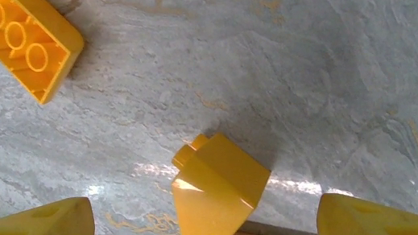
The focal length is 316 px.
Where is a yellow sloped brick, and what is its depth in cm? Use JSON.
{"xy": [217, 196], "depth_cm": 10.8}
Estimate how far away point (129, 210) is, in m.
0.165
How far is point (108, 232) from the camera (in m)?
0.172
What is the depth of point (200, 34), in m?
0.137
